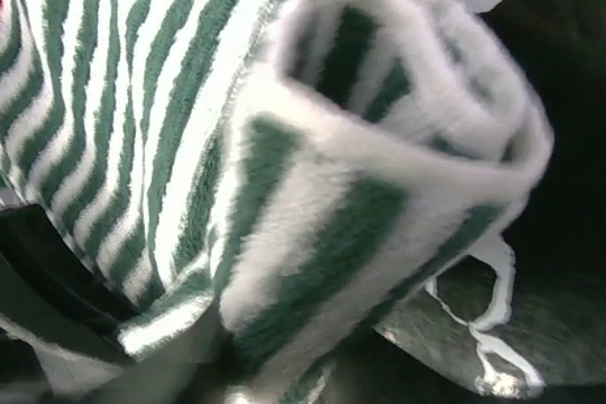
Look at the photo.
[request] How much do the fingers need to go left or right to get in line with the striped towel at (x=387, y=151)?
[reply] right by 1.4 centimetres
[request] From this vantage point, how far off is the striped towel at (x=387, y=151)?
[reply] ~6.6 centimetres
